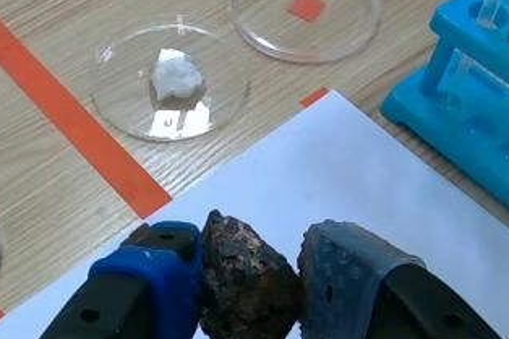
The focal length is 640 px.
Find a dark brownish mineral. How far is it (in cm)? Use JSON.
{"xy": [252, 289], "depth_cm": 14.1}
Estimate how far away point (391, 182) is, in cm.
32.9
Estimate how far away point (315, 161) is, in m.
0.336
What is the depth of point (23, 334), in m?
0.289
